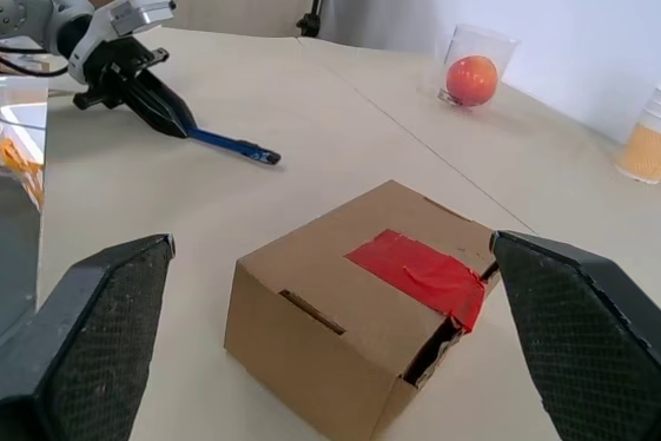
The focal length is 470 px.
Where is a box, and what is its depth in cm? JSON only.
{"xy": [325, 328], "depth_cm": 18.5}
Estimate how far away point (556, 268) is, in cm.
7.9
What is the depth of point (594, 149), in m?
0.665
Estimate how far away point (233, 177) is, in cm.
39.7
